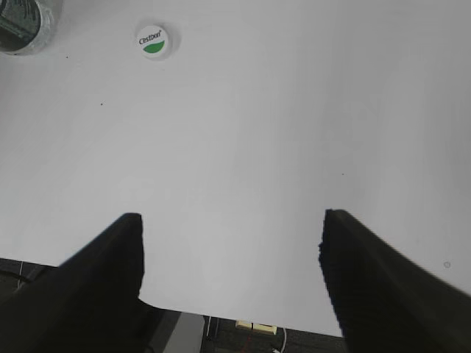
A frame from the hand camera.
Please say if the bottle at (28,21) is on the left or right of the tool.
left
